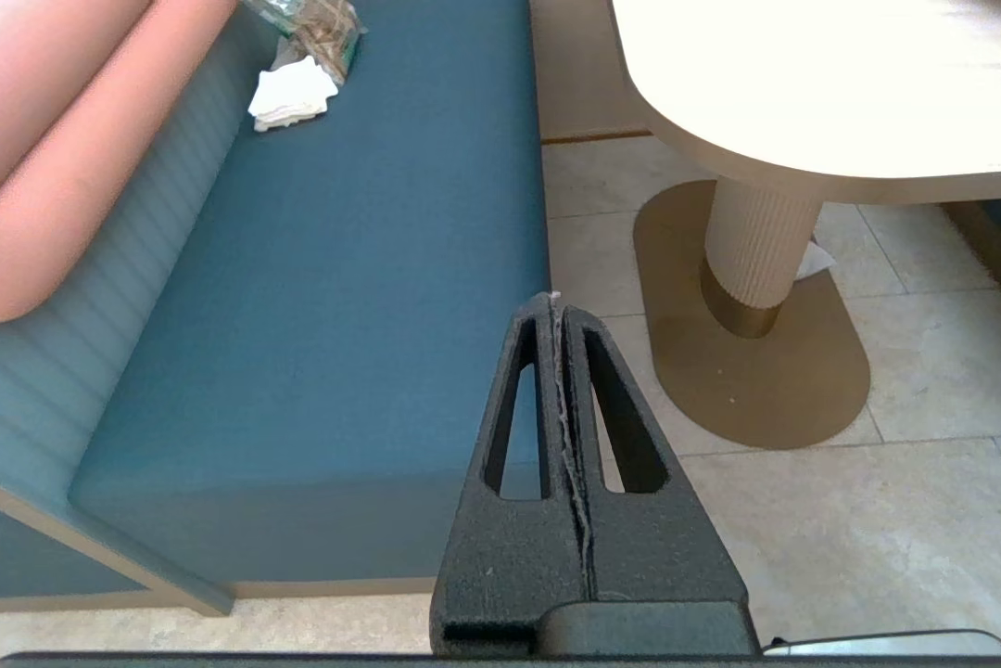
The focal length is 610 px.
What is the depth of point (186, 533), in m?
0.66
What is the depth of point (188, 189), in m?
0.84
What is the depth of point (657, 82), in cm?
41.9
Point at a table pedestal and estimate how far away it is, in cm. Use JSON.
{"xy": [761, 365], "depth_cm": 115.4}
